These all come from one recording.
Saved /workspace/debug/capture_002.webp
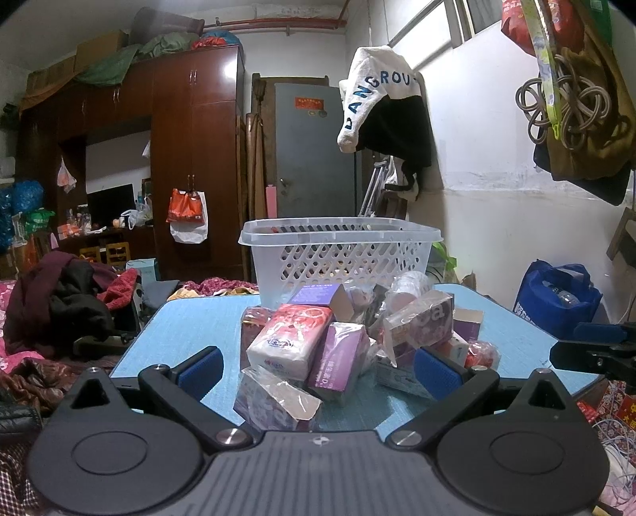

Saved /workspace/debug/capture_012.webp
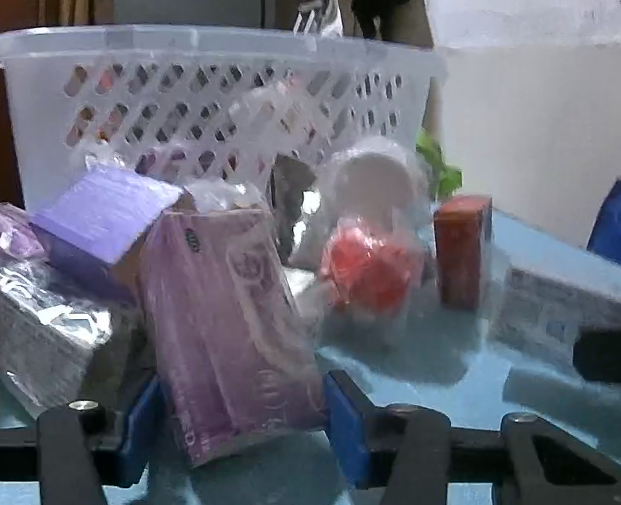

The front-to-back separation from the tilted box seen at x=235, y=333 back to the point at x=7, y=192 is 193 cm.
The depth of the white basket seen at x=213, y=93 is 27 cm.
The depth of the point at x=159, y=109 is 27 cm.
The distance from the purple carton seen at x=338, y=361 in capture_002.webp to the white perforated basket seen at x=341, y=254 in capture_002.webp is 17 cm.
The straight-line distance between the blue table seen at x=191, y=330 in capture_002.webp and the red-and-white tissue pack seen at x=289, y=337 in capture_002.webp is 20 cm.
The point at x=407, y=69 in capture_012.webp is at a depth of 30 cm.
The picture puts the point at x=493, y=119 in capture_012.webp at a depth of 107 cm.
